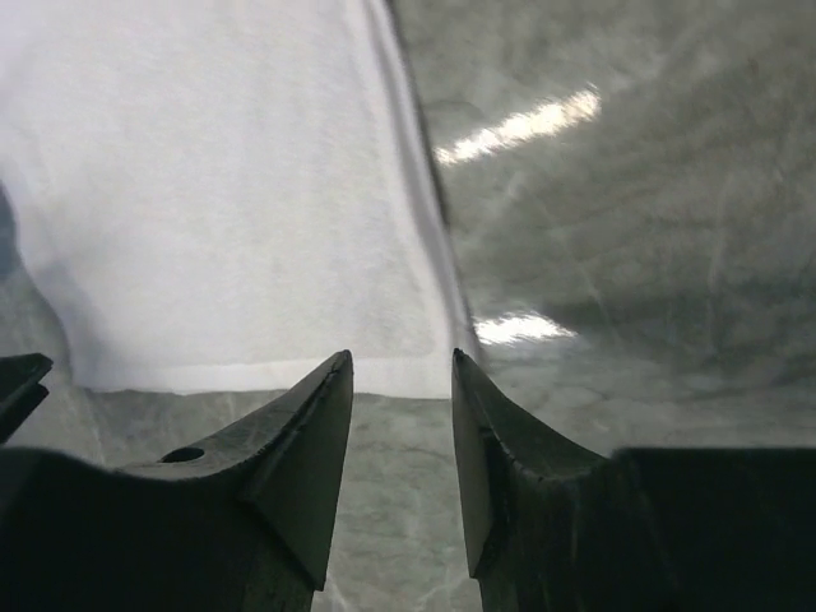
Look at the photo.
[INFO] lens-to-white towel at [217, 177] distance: 9.0 inches
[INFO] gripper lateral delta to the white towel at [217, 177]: left by 3.5 inches
